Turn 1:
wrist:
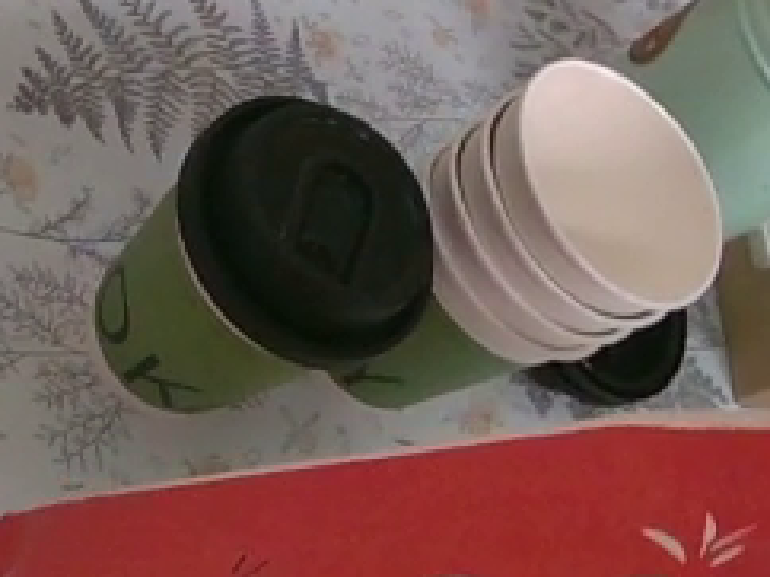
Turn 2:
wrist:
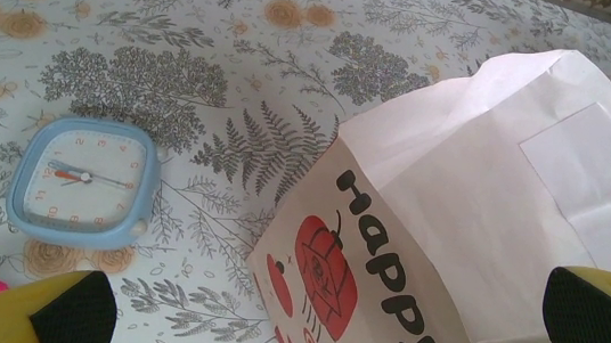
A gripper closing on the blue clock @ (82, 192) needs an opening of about nine centimetres.
